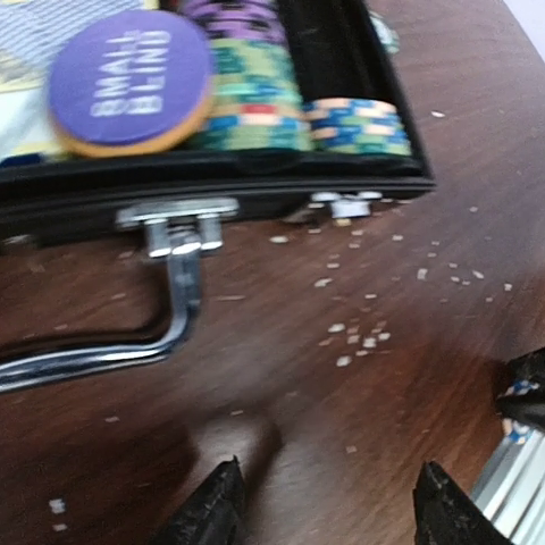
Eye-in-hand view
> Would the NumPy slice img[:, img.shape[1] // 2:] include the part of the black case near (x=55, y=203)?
No.
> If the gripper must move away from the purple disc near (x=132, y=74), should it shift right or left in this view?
Right.
